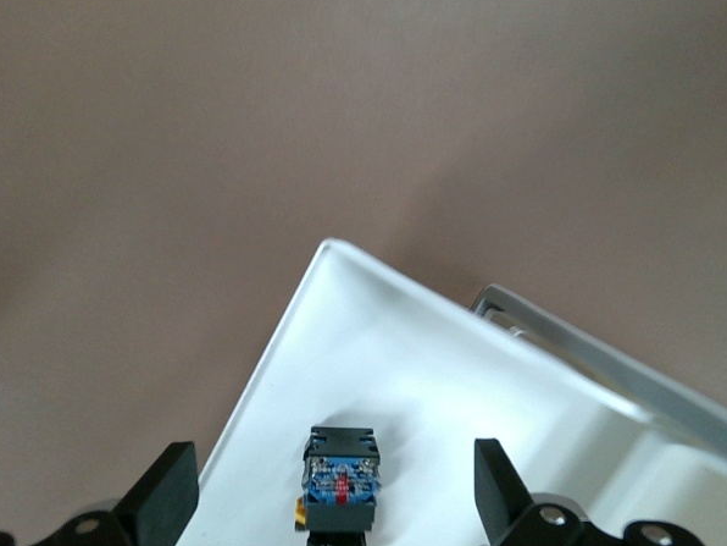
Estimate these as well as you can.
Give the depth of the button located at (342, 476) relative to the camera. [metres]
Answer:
The estimated depth of the button located at (342, 476) from the camera is 0.221 metres.
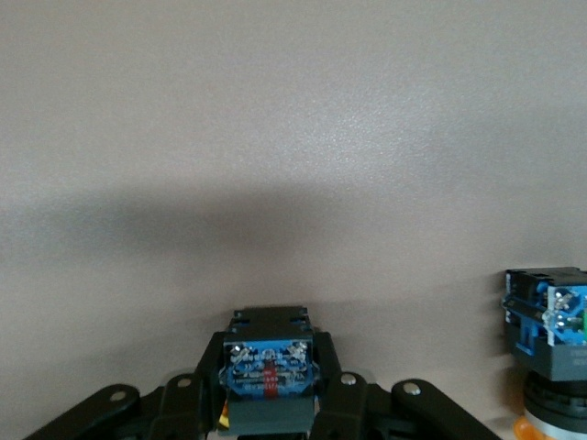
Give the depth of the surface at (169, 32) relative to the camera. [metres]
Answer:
The estimated depth of the surface at (169, 32) from the camera is 0.138 metres.
